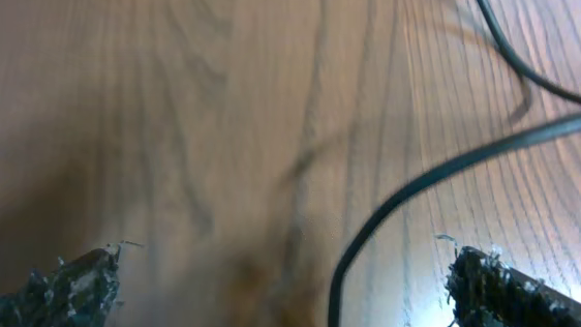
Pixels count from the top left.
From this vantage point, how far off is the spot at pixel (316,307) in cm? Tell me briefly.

Close to 14.2 centimeters.

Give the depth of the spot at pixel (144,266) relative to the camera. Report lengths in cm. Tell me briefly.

About 14.4 centimeters.

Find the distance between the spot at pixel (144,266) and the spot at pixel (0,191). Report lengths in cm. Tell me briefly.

Roughly 8.0 centimeters.

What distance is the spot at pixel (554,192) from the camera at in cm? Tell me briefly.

It's roughly 16.5 centimeters from the lens.

